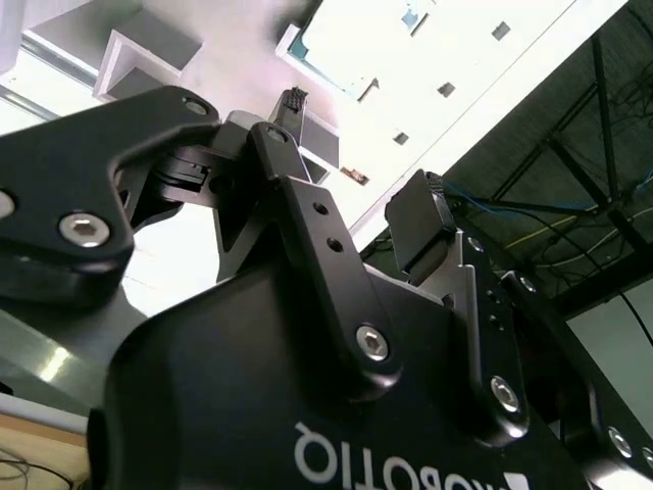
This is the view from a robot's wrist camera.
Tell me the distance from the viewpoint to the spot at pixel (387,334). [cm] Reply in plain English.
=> Around 7 centimetres.
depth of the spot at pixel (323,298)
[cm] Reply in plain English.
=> Around 7 centimetres.
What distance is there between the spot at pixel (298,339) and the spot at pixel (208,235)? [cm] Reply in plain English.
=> Somewhere around 25 centimetres.
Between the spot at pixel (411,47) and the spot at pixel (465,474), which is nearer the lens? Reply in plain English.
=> The spot at pixel (465,474) sits closer.
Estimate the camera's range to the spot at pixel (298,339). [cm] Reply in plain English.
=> About 7 centimetres from the camera.
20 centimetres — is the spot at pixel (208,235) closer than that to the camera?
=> no
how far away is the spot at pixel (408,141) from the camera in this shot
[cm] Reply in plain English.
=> About 26 centimetres from the camera.
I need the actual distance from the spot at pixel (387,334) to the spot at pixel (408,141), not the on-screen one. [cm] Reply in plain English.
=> Somewhere around 21 centimetres.
